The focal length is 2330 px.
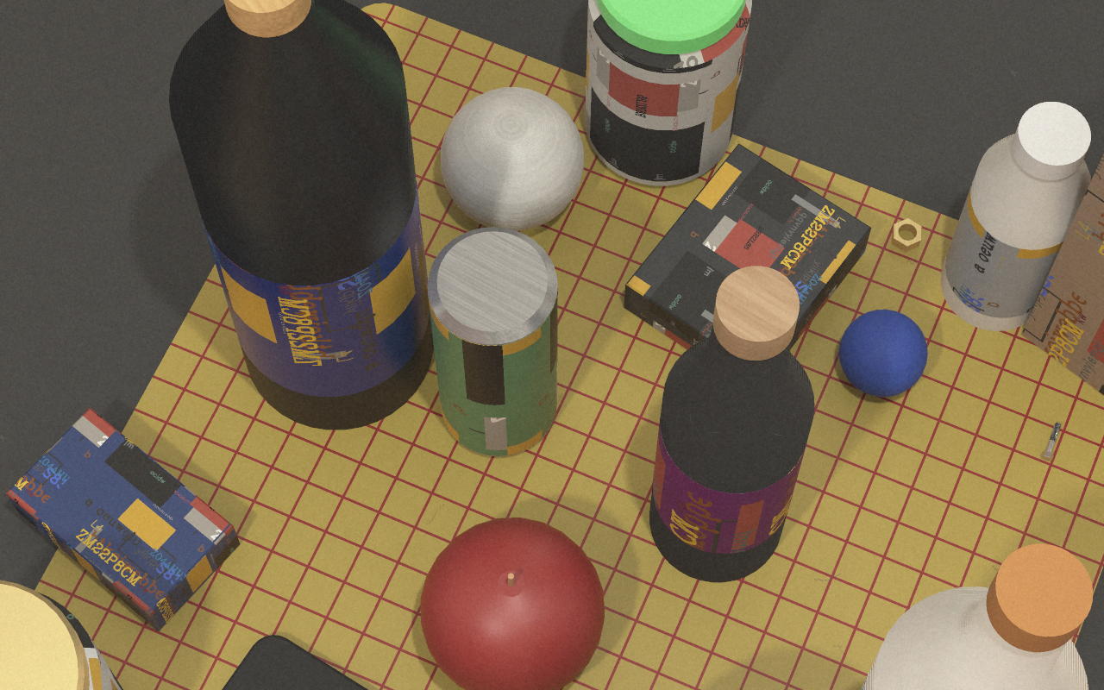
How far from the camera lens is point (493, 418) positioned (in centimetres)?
101.2

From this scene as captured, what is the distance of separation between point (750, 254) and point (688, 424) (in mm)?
186

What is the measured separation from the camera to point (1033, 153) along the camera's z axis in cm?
95.8

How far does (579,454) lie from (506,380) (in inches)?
3.81

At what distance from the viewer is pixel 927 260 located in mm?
1099

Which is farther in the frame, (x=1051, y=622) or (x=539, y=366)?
(x=539, y=366)

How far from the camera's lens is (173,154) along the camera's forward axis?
1.12 m

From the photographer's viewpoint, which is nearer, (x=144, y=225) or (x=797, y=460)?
(x=797, y=460)

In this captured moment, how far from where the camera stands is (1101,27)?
1.15 m

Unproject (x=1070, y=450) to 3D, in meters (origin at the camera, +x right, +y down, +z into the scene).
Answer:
(0.236, 0.048, 1.060)

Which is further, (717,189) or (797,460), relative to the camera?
(717,189)

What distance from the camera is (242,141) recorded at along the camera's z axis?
0.84 m

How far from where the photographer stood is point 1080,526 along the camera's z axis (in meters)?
1.05

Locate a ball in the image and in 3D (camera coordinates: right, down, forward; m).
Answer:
(883, 353), at (0.148, 0.004, 1.038)

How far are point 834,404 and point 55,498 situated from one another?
353 millimetres

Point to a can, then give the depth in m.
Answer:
[495, 339], 0.938 m

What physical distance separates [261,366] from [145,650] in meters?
0.13

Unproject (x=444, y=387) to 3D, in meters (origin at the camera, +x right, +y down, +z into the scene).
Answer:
(-0.047, 0.019, 1.012)

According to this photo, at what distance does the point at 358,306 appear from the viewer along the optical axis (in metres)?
0.95
